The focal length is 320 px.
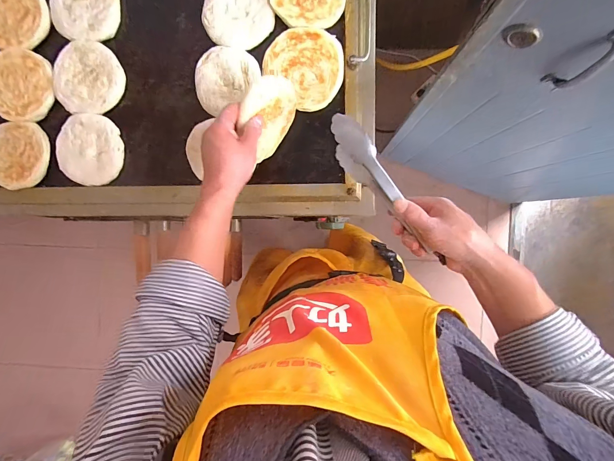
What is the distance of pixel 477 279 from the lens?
39.3cm

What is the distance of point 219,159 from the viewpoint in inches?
15.98

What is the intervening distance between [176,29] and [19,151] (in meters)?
0.366

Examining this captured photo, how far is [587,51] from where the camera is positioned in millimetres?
426

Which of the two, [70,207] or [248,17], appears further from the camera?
[70,207]

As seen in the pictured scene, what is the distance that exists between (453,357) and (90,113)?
27.08 inches

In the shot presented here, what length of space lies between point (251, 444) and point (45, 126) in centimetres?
68.9

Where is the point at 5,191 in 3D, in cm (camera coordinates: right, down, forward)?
(-56.7, -7.4, 59.7)

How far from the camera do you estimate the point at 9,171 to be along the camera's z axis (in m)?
0.592

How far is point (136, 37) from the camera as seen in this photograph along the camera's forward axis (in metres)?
0.581

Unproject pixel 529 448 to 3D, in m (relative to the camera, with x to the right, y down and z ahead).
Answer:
(0.133, 0.131, 0.190)

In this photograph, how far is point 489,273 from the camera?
0.380 meters

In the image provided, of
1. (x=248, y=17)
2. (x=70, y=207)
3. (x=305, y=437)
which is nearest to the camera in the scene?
(x=305, y=437)

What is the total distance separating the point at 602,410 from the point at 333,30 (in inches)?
23.78

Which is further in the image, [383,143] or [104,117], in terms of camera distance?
[383,143]

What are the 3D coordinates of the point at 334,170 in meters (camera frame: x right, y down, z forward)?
(0.049, -0.109, 0.575)

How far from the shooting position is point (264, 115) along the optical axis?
462 mm

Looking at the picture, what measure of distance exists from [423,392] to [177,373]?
24.6cm

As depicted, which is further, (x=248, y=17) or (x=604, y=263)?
(x=604, y=263)

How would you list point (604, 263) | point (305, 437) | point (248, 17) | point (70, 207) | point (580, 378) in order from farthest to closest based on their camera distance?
point (604, 263)
point (70, 207)
point (248, 17)
point (580, 378)
point (305, 437)

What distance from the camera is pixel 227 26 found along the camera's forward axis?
557mm

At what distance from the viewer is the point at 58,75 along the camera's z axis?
57.3 centimetres

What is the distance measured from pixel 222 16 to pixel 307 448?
641 millimetres
